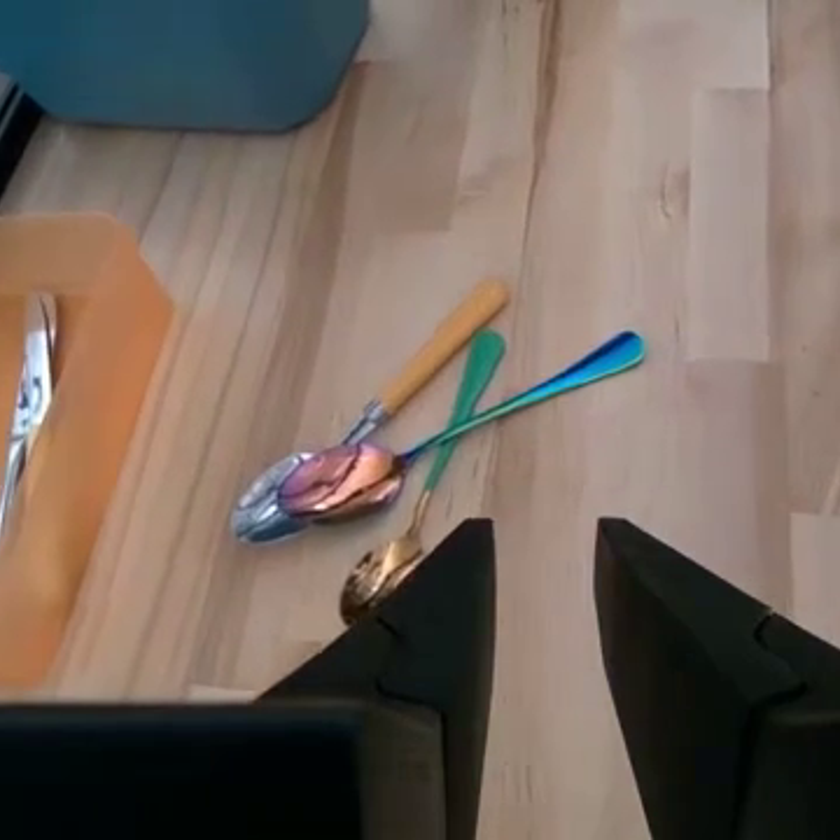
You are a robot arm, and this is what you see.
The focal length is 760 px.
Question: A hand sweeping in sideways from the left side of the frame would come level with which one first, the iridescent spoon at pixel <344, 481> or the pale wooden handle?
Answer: The iridescent spoon.

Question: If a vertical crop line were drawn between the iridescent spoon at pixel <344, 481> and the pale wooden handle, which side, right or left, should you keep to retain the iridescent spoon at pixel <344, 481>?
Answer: Left.

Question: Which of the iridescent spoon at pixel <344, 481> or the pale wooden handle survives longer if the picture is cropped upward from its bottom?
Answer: The pale wooden handle.

